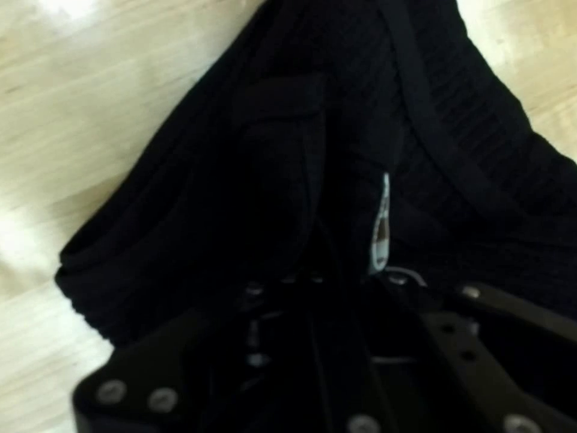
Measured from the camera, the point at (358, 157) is 13.9 cm away.
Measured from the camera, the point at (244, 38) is 16.8 cm away.
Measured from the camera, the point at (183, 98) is 16.9 cm away.
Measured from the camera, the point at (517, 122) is 19.8 cm away.
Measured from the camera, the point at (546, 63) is 21.0 cm away.
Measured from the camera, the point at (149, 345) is 9.3 cm away.
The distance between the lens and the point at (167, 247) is 16.5 cm.
